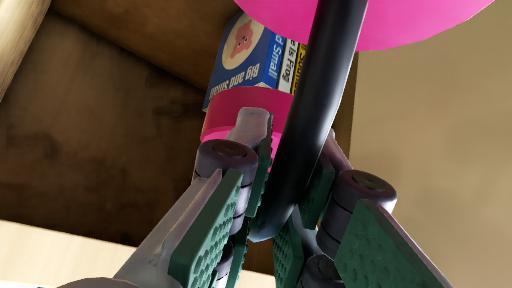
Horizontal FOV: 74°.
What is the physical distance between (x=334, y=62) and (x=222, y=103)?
13.5 centimetres

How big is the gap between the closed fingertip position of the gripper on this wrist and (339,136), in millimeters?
326

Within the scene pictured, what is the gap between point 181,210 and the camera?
0.221 feet

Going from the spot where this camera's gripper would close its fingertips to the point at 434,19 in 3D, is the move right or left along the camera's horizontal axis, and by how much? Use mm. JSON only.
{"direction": "right", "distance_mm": 44}

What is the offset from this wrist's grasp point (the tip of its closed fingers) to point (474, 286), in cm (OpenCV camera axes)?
(15.4, 8.7, 12.2)

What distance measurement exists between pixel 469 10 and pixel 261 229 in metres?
0.09

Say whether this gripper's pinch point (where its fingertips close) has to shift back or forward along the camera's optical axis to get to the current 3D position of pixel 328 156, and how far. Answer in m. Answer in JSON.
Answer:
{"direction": "back", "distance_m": 0.024}

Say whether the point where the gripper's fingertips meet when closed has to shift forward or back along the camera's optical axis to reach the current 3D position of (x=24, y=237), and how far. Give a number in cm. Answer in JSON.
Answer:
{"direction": "forward", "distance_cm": 5.8}

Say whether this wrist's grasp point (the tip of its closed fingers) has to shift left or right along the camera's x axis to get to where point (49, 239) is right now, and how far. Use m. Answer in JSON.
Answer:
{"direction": "left", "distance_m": 0.123}

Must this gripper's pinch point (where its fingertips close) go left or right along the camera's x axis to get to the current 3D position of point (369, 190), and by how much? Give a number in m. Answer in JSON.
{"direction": "right", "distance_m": 0.022}

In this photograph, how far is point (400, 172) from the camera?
0.33m

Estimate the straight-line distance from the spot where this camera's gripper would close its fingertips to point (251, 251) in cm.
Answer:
38.2

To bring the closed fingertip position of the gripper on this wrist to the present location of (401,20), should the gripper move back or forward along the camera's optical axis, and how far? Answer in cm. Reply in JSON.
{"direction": "back", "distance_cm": 3.0}

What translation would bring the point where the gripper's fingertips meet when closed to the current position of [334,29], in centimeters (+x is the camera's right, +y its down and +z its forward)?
(1.2, -4.4, -4.9)

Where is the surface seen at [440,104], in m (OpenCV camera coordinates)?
(0.175, -0.037, 0.324)

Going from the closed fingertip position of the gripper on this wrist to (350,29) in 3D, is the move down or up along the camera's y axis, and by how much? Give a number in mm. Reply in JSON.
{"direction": "up", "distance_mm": 44}

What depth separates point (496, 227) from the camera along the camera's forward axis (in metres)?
0.25

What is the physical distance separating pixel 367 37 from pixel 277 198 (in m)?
0.06

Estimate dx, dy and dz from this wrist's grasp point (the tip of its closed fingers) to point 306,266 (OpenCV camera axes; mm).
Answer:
(9, 18, -27)

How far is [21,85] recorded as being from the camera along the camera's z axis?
535mm
